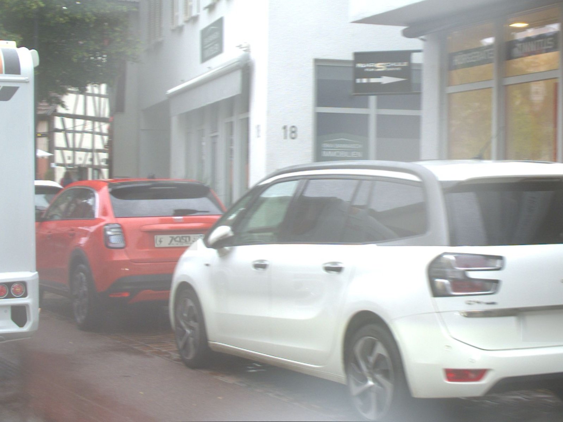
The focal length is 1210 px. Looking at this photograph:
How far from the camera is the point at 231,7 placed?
20.3m

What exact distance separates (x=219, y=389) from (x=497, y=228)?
2845 mm

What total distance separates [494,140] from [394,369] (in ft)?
23.7

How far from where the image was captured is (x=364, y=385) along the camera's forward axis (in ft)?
23.9

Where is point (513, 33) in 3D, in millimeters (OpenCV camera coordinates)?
(2401, -1818, 12470)

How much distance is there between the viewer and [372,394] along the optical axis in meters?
7.30

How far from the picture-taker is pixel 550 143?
13.6 meters

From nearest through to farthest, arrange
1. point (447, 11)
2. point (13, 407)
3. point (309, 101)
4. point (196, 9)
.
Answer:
point (13, 407), point (447, 11), point (309, 101), point (196, 9)

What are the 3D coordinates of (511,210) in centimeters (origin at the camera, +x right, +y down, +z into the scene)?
(129, 0, 681)

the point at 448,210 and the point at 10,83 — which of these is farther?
the point at 10,83

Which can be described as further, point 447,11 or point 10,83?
point 447,11

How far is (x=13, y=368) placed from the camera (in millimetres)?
9284

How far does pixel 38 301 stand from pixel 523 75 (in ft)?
19.4

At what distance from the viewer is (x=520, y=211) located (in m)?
6.89

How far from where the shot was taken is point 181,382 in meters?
9.28

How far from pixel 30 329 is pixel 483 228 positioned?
396cm

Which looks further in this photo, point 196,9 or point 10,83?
point 196,9

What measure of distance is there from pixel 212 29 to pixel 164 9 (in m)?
5.17

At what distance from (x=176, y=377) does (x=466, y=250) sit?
3312mm

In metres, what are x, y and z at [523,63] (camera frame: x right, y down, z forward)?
(2.50, -1.52, 12.52)

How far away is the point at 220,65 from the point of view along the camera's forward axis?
21180 millimetres

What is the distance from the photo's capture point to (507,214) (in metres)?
6.80

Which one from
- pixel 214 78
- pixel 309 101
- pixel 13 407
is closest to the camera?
pixel 13 407
